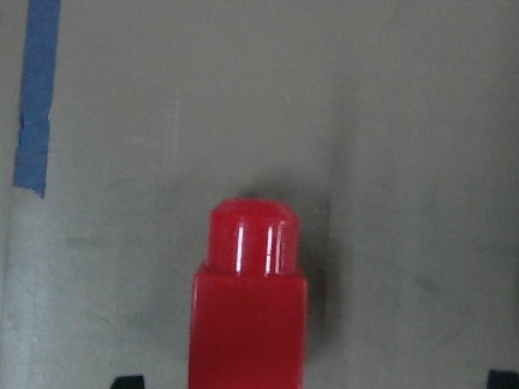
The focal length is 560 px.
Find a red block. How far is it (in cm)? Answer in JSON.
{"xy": [249, 299], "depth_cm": 15.2}
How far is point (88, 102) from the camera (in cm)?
18.0
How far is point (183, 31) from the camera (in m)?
0.180
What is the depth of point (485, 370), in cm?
18.5
